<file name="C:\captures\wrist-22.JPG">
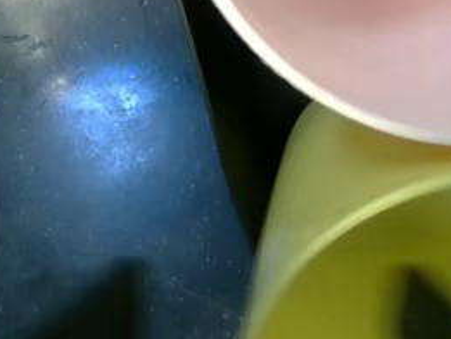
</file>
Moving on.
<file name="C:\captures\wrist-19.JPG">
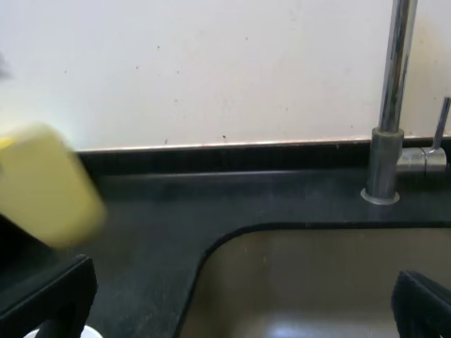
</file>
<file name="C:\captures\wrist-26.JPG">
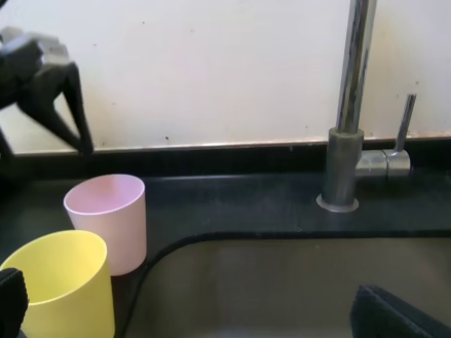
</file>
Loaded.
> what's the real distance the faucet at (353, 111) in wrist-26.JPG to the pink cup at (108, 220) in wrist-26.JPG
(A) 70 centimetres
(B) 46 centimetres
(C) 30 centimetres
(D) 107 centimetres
C
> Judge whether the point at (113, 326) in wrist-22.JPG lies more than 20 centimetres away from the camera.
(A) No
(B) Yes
A
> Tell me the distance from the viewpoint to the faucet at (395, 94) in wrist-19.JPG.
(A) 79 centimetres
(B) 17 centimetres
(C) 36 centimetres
C
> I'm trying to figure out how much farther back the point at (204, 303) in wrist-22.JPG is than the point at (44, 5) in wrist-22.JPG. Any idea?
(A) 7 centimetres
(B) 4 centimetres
B
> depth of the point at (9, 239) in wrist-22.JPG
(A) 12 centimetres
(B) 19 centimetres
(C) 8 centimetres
B
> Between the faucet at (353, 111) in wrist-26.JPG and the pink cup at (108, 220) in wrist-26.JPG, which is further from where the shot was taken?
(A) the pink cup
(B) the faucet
B
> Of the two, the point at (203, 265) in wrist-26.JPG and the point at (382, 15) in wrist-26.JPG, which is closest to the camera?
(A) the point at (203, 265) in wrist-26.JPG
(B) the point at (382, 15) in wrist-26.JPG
A
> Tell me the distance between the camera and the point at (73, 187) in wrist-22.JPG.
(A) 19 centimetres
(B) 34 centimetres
A
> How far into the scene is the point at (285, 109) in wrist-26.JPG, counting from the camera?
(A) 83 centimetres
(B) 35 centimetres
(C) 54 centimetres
C
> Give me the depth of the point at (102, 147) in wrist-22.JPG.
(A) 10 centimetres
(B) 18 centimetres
B
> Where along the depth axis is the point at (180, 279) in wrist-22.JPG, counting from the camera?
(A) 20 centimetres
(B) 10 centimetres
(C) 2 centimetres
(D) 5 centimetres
A
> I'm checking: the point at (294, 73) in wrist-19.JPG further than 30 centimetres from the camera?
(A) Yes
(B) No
A
